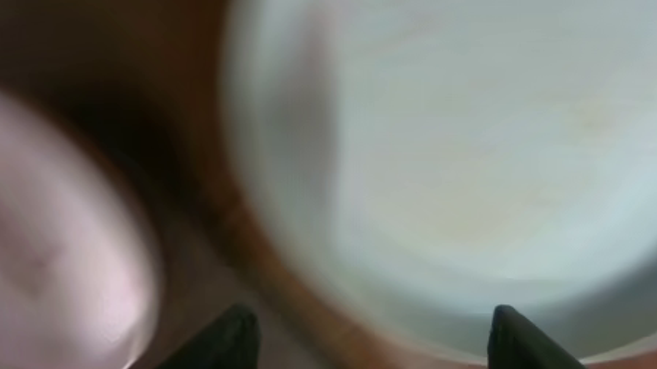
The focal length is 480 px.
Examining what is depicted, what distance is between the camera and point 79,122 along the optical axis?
258 millimetres

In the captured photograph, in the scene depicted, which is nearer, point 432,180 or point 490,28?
point 490,28

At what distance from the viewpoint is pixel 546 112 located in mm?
160

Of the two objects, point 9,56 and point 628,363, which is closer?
point 628,363

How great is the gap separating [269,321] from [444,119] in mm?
139

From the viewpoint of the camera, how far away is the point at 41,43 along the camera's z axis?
25.6 cm

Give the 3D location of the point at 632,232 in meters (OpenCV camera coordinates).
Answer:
(0.109, 0.017, 0.161)

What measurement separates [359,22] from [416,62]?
0.088ft

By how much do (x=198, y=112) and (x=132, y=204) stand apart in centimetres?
6.0

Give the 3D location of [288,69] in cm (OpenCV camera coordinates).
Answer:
(-1.6, -4.8, 19.8)

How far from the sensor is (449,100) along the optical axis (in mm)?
174

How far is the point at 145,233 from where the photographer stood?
249mm

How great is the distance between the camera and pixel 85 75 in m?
0.248

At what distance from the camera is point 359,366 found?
0.235m

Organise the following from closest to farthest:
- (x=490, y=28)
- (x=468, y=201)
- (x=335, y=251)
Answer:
(x=490, y=28) → (x=468, y=201) → (x=335, y=251)

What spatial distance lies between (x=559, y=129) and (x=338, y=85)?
8.6 cm

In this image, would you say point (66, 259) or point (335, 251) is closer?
point (335, 251)

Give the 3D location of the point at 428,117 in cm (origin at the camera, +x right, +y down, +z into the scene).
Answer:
(3.9, -2.6, 18.0)

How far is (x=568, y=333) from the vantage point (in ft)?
0.606

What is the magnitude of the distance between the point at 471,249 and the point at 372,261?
0.148 ft

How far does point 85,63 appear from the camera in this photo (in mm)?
246

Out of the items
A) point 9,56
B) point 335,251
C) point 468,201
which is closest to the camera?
point 468,201

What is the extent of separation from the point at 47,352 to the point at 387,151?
0.269 m
